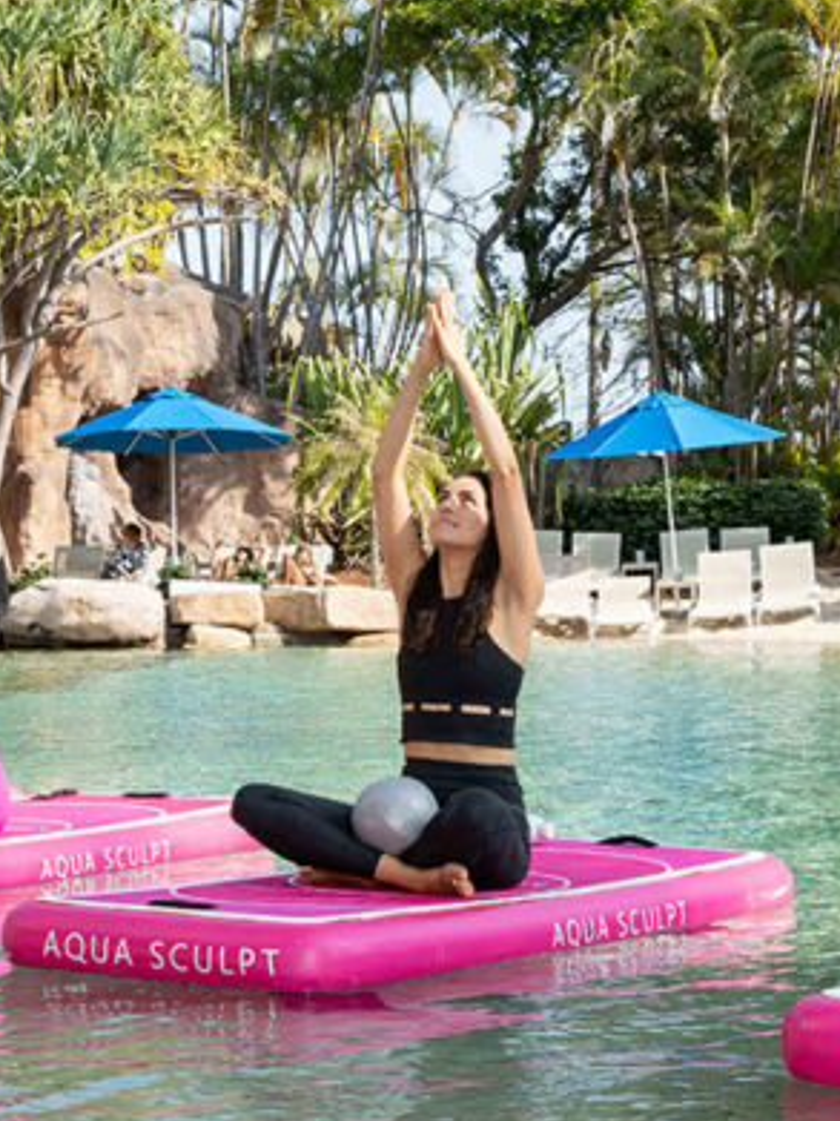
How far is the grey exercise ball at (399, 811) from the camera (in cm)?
750.8
